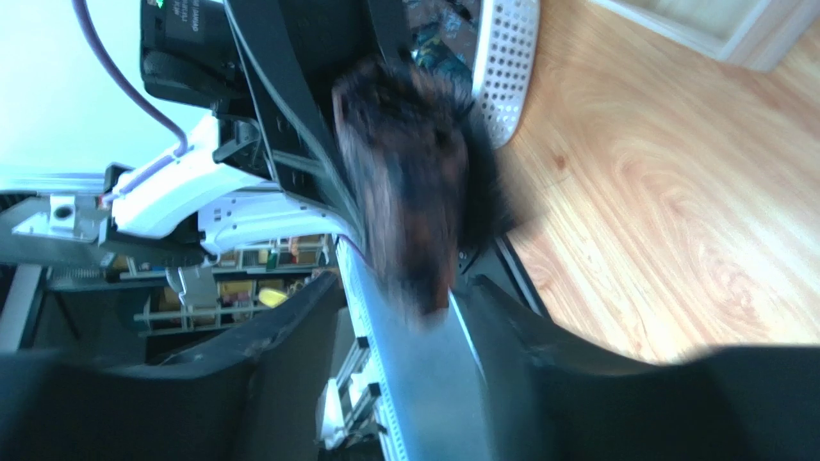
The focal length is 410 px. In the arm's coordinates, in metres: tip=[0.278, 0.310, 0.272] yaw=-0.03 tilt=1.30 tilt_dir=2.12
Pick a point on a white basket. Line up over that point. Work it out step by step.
White basket: pixel (508, 32)
Going straight down, the gripper lands at: (768, 262)
Offset right in the image: about -0.179 m
Offset up in the image: about 0.227 m
Image right, in the arm's axes = (cos(yaw), sin(yaw)) = (cos(-0.03), sin(-0.03)) = (1.000, -0.030)
Image up, in the arm's axes = (-sin(yaw), cos(yaw)) = (0.030, 1.000)
Move = offset right * image right + offset up * image up = -0.179 * (1.000, -0.030) + 0.227 * (0.030, 1.000) = (-0.172, 0.232) m
New position = tip + move = (0.278, 0.310) + (-0.172, 0.232) = (0.106, 0.542) m
Distance to move = sqrt((-0.172)^2 + 0.232^2) = 0.289 m
Already lined up (within 0.02 m)? 0.289 >= 0.02, so no
